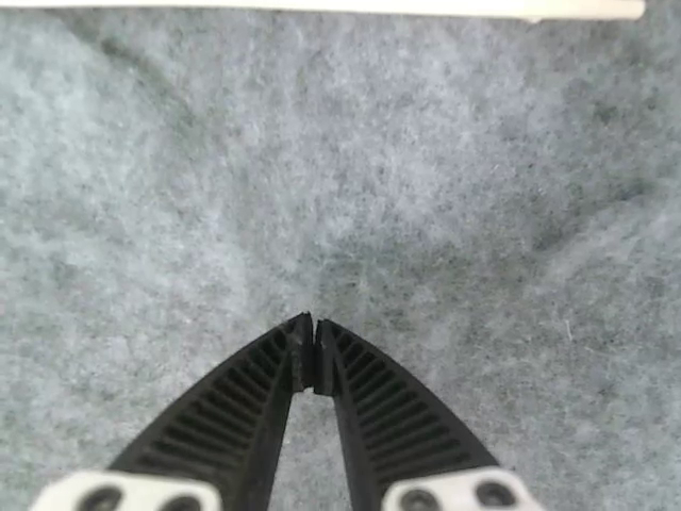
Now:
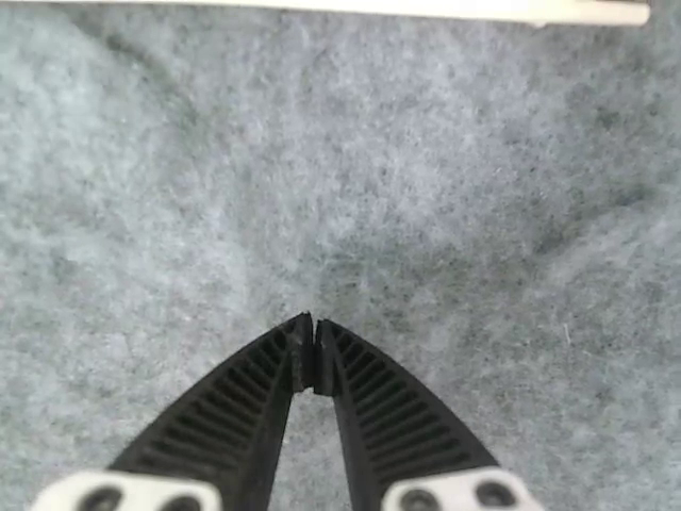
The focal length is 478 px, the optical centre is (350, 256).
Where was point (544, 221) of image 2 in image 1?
[543, 218]
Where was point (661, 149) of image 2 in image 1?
[660, 142]
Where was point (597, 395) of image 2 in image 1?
[600, 391]
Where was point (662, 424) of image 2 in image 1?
[666, 419]
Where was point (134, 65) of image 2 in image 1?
[130, 69]
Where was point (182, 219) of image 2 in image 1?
[181, 222]
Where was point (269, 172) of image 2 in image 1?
[267, 174]
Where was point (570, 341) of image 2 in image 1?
[572, 337]
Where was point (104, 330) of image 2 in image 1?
[106, 333]
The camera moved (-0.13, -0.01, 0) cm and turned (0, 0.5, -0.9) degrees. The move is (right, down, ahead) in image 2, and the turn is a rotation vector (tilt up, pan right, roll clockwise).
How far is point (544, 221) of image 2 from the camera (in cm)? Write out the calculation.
Match in image 1: (543, 218)
Lens distortion: small
Without the rotation = (543, 218) rotated by (0, -0.5, 0.9) degrees = (539, 221)
Disparity in x = 539 - 544 = -5 px, too small to triangulate
Depth: about 12.5 cm
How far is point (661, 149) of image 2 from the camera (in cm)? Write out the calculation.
Match in image 1: (660, 142)
Lens distortion: small
Without the rotation = (660, 142) rotated by (0, -0.5, 0.9) degrees = (656, 147)
Disparity in x = 656 - 661 = -5 px, too small to triangulate
Depth: about 12.2 cm
